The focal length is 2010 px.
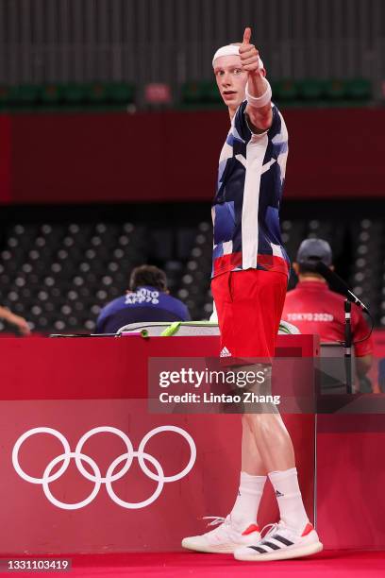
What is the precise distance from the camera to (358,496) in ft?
24.0

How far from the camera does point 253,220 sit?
688cm

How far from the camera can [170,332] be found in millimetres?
7559

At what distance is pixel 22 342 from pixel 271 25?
2464cm

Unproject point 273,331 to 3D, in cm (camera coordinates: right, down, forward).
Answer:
(28, 14, 689)

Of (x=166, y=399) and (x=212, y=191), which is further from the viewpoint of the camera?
(x=212, y=191)

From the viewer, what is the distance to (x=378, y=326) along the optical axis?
24.3m

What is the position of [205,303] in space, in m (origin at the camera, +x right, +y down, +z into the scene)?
(0.16, 0.18, 25.17)

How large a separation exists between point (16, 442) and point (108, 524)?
0.44 m

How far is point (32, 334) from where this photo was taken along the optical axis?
21328 mm

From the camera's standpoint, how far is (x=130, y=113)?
2702cm

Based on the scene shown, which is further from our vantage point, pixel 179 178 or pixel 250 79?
pixel 179 178

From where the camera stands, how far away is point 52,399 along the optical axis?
7.25 metres

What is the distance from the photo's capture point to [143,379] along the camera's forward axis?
7266 millimetres

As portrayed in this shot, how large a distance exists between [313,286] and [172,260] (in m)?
16.1

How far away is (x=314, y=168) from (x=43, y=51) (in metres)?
5.28

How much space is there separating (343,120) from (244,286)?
20.0m

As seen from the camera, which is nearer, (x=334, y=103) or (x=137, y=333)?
(x=137, y=333)

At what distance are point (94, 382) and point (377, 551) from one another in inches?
46.5

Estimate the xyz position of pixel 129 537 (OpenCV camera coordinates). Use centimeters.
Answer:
(-22, 89, 719)

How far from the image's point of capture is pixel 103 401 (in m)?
7.25
